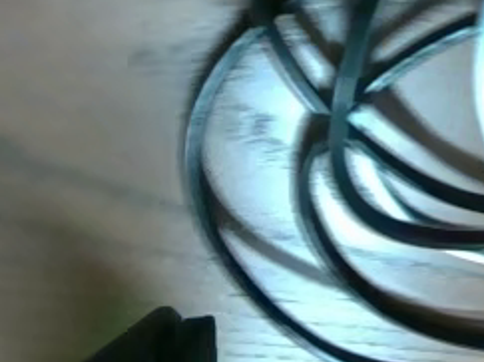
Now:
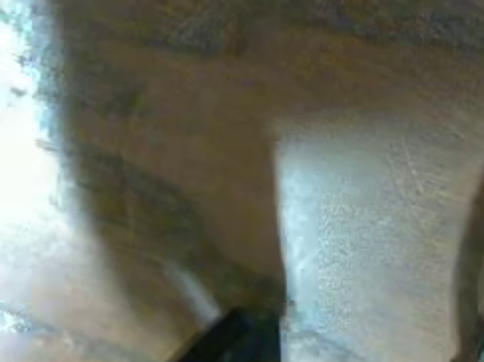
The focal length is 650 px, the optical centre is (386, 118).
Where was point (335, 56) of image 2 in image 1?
out of view
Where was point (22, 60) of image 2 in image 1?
out of view
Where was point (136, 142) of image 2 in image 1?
out of view
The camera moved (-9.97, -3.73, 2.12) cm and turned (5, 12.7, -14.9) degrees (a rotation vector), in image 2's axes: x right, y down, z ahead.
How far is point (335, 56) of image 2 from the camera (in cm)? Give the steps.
Same point in image 1: out of view, so can't triangulate
Depth ≈ 8.0 cm
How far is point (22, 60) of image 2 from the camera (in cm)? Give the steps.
Same point in image 1: out of view, so can't triangulate
Depth ≈ 7.4 cm
